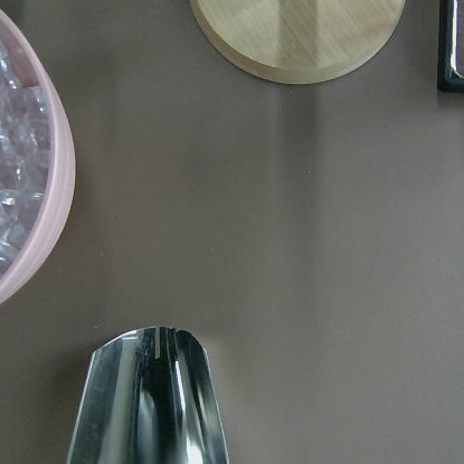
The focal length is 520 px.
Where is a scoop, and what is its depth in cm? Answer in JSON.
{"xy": [148, 447], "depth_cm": 30.5}
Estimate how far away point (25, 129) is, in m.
0.294
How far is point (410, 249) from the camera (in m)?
0.343
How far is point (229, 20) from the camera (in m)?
0.343
